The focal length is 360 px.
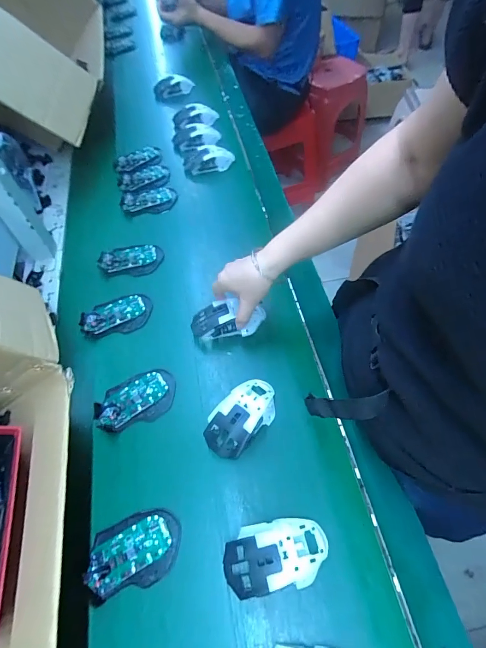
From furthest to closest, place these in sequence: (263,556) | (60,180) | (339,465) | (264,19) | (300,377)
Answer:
(264,19), (60,180), (300,377), (339,465), (263,556)

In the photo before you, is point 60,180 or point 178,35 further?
point 178,35

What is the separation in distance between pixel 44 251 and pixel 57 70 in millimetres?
359

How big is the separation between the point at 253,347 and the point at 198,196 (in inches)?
15.87

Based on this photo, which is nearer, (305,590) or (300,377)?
(305,590)

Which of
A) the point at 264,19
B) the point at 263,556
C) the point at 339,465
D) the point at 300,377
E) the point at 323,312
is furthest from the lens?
the point at 264,19

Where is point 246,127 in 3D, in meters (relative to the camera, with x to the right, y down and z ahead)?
(0.009, -0.492, 0.890)

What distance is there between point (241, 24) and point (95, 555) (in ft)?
4.498

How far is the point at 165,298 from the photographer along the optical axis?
0.623 metres

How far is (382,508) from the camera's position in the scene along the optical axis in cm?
43.6

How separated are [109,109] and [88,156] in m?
0.193

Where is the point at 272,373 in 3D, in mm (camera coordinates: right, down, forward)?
(44, 74, 534)

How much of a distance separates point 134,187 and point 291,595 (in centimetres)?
75.4

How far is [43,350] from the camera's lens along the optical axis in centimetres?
41.5

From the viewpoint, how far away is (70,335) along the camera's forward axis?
57.4 centimetres

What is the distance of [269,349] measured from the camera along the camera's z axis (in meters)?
0.560

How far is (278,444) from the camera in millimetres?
478

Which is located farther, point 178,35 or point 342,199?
point 178,35

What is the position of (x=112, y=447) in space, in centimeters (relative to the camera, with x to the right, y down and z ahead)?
(-17.7, 16.6, 48.3)

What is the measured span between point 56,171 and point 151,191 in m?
0.255

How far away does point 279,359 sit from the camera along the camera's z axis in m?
0.547

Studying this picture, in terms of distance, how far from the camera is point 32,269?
2.166 feet

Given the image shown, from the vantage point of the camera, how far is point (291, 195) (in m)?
1.913
